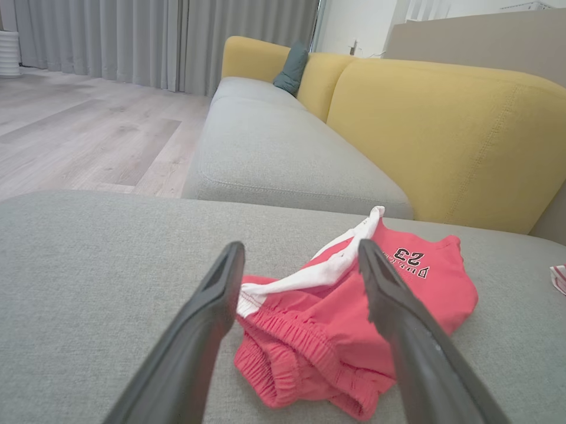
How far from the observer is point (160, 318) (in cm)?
23.3

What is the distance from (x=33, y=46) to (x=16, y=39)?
647 mm

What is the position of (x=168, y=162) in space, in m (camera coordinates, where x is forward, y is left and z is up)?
(1.494, 0.575, 0.247)

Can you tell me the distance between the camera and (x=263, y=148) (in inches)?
29.57

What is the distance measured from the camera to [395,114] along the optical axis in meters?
0.932

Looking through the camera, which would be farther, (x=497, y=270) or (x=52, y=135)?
(x=52, y=135)

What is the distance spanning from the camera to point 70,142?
4.934 ft

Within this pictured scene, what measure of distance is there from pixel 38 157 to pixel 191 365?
1.622 metres

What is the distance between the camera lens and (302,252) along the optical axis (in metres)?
0.344

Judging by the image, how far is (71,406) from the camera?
6.69 inches

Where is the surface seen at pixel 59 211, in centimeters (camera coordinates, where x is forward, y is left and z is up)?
(35.6, 26.9, 0.0)

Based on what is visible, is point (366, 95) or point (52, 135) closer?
point (366, 95)

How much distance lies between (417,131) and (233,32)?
313.2 centimetres

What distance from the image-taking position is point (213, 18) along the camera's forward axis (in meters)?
3.152

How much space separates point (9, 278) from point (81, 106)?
2.366 meters

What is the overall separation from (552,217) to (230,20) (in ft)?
11.429

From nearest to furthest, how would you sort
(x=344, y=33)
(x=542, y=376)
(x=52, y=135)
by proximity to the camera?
1. (x=542, y=376)
2. (x=52, y=135)
3. (x=344, y=33)

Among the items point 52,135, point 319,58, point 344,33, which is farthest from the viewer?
point 344,33

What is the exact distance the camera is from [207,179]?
2.026 ft

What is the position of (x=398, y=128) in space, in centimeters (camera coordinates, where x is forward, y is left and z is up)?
(89.9, -36.6, 26.4)

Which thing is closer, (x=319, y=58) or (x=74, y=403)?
(x=74, y=403)

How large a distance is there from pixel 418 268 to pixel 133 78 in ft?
12.423

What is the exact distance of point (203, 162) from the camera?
68.3cm
